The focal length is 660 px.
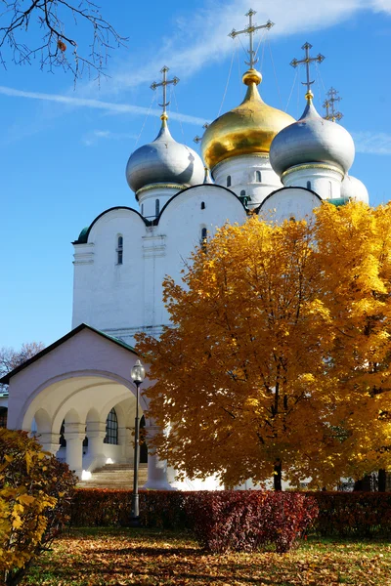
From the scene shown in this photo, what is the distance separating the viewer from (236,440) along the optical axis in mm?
10555

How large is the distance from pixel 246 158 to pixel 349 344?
2079 centimetres

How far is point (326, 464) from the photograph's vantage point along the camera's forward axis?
34.7 ft

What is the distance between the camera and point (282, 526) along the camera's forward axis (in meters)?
8.68

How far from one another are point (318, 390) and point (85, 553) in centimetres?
424

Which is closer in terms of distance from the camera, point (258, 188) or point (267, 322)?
point (267, 322)

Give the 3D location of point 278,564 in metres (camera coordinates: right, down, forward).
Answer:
(0.97, 3.19, 7.74)

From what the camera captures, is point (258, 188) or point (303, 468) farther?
point (258, 188)

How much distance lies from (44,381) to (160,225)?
1060cm

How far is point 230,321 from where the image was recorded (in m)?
11.1

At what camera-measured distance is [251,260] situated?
1169cm

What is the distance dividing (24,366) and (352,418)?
10.0 metres

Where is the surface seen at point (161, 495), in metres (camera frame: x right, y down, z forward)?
(-0.64, 3.87, 12.55)

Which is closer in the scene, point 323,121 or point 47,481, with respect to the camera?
point 47,481

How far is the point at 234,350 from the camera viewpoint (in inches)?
430

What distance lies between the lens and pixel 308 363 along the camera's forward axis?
10.6 metres

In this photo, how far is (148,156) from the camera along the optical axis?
99.3 ft

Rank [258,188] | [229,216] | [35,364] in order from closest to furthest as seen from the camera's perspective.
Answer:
[35,364] → [229,216] → [258,188]

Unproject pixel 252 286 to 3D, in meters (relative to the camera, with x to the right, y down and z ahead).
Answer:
(1.00, -0.11, 11.53)

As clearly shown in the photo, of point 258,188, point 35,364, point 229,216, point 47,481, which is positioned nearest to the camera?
point 47,481

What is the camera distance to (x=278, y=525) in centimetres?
867

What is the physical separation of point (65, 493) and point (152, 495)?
599cm

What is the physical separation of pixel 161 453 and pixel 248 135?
2167 cm
